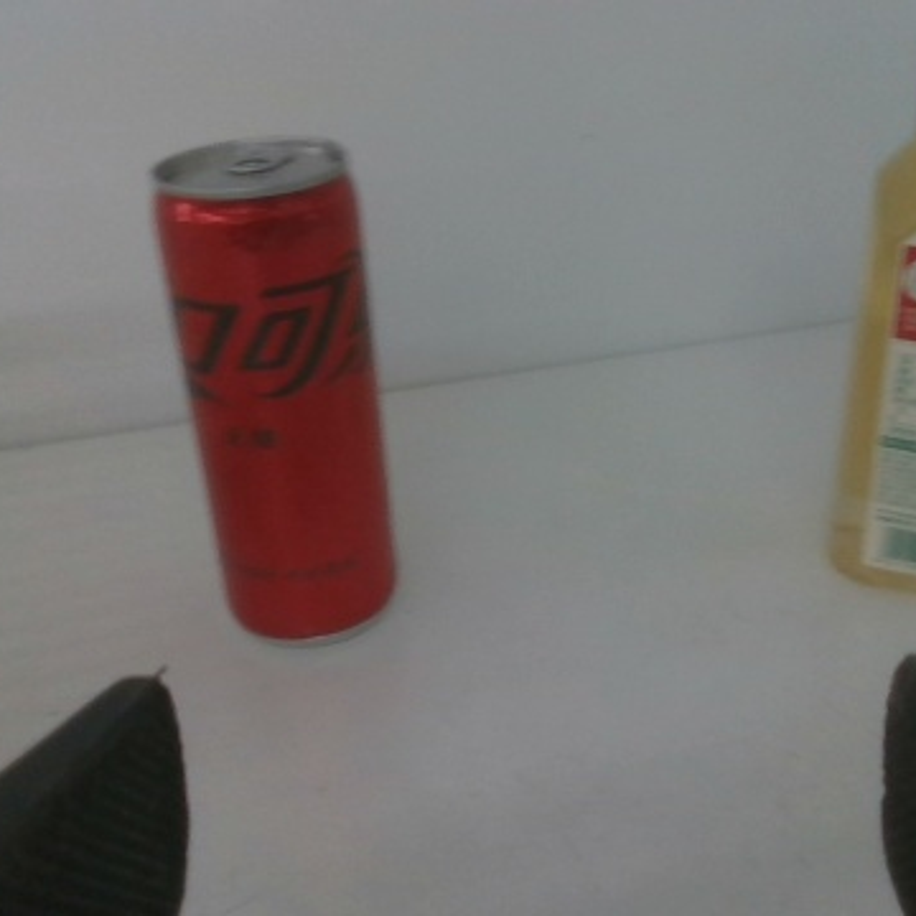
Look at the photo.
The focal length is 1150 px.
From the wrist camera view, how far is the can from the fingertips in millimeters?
Estimated at 219 millimeters.

